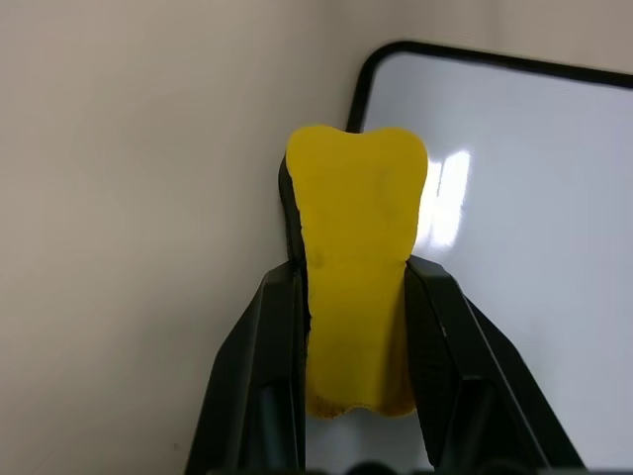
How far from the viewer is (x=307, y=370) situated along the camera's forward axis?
87 mm

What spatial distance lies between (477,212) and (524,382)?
0.059 metres

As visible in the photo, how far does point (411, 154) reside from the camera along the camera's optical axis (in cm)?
9.4

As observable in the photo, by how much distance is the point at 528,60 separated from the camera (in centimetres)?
12.1

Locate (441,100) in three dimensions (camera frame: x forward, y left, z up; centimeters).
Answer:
(11.8, -3.9, 4.1)

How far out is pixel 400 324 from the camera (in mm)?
87

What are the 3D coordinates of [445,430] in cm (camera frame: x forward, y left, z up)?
(6.7, -2.3, -3.4)

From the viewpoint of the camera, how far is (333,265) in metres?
0.088

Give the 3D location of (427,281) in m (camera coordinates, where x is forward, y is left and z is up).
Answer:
(0.079, -0.023, -0.009)

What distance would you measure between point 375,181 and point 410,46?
56 millimetres

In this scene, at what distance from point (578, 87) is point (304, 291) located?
10.7 centimetres

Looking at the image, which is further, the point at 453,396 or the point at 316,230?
the point at 316,230

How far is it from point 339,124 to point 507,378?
3.27 inches

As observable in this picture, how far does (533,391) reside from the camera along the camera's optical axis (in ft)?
0.203

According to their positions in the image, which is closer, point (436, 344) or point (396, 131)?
point (436, 344)

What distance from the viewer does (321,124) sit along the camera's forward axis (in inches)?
4.65

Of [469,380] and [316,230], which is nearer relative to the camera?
[469,380]

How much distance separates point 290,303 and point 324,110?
68 millimetres

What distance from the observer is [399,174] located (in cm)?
9.3

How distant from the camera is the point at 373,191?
0.301 feet

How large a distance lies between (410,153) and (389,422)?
6.9 cm
